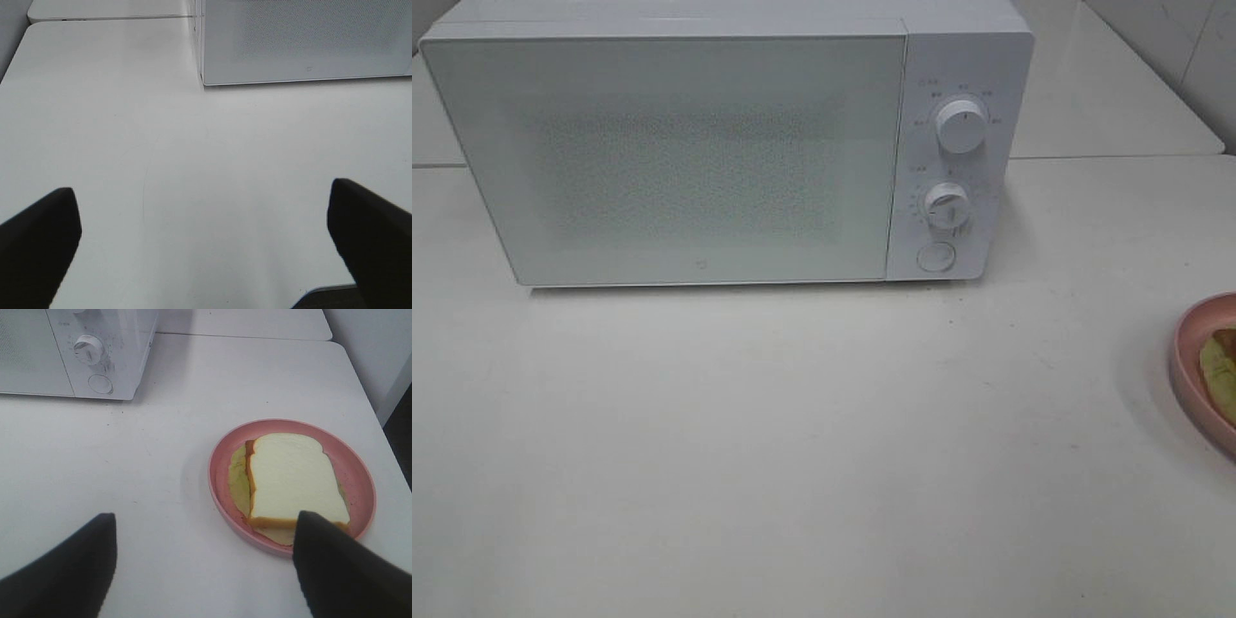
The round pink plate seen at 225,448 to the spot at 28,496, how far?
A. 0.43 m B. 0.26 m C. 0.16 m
B
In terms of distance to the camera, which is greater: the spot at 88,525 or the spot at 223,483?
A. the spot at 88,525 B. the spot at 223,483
B
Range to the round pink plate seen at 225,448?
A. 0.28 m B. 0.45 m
B
